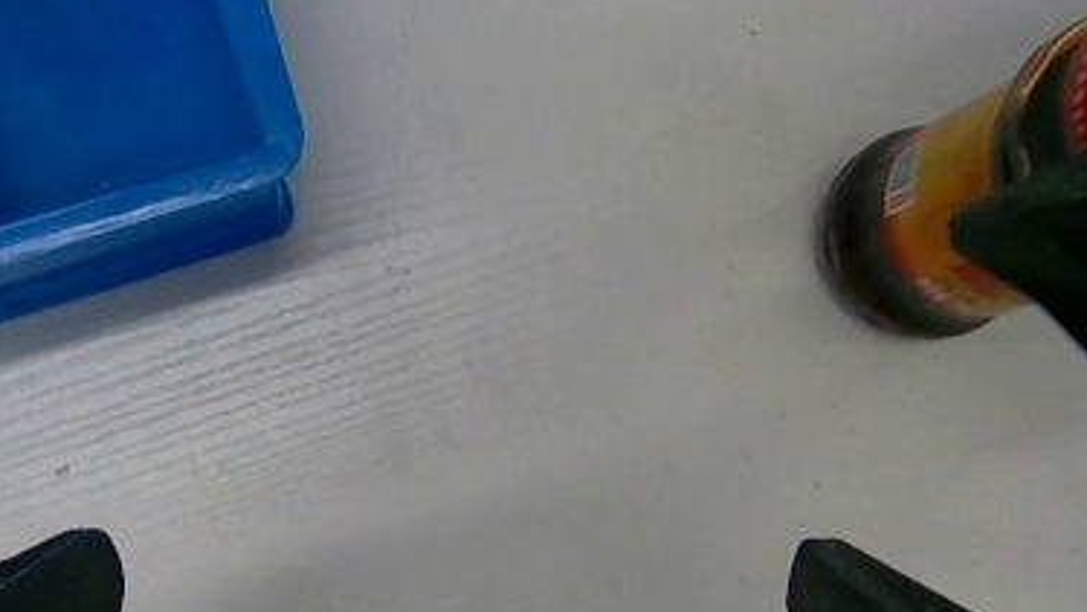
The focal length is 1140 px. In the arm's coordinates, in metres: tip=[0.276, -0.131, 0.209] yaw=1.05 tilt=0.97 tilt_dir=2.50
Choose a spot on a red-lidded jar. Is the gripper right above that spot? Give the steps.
Red-lidded jar: pixel (897, 271)
Where the gripper would land: (367, 530)
Offset right in the picture ~ 0.145 m
Offset up in the picture ~ 0.074 m
Picture right, in the arm's axes = (cos(yaw), sin(yaw)) = (cos(1.05), sin(1.05)) = (0.498, 0.867)
Picture up, in the arm's axes = (-sin(yaw), cos(yaw)) = (-0.867, 0.498)
Move = offset right * picture right + offset up * picture up = 0.145 * (0.498, 0.867) + 0.074 * (-0.867, 0.498) = (0.008, 0.163) m
New position = tip + move = (0.276, -0.131) + (0.008, 0.163) = (0.284, 0.032) m
Length of the move = sqrt(0.008**2 + 0.163**2) = 0.163 m
Lined up (within 0.02 m)? 0.163 >= 0.02, so no
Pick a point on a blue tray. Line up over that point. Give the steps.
Blue tray: pixel (73, 73)
Where the gripper would land: (367, 530)
Offset right in the picture ~ -0.087 m
Offset up in the picture ~ 0.131 m
Picture right, in the arm's axes = (cos(yaw), sin(yaw)) = (cos(1.05), sin(1.05)) = (0.498, 0.867)
Picture up, in the arm's axes = (-sin(yaw), cos(yaw)) = (-0.867, 0.498)
Move = offset right * picture right + offset up * picture up = -0.087 * (0.498, 0.867) + 0.131 * (-0.867, 0.498) = (-0.157, -0.010) m
New position = tip + move = (0.276, -0.131) + (-0.157, -0.010) = (0.119, -0.141) m
Length of the move = sqrt((-0.157)**2 + (-0.010)**2) = 0.157 m
Lined up to begin with (within 0.02 m)? 0.157 >= 0.02, so no
